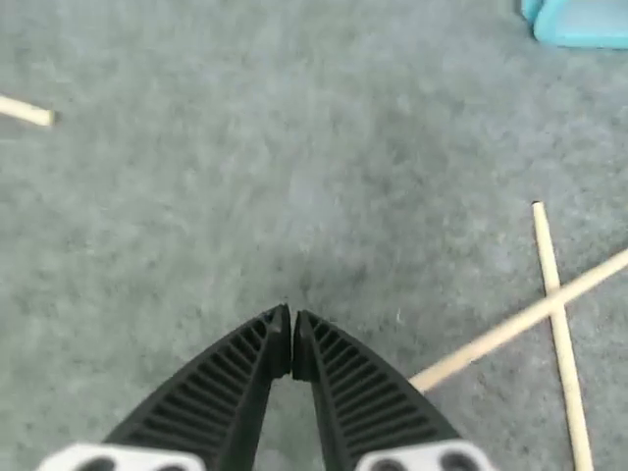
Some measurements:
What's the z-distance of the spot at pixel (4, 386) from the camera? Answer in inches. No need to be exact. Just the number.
5
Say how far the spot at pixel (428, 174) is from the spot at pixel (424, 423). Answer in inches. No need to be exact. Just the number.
5
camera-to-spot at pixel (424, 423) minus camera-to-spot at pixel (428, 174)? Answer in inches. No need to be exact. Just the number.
-4
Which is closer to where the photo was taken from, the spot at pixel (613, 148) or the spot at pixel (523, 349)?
spot at pixel (523, 349)
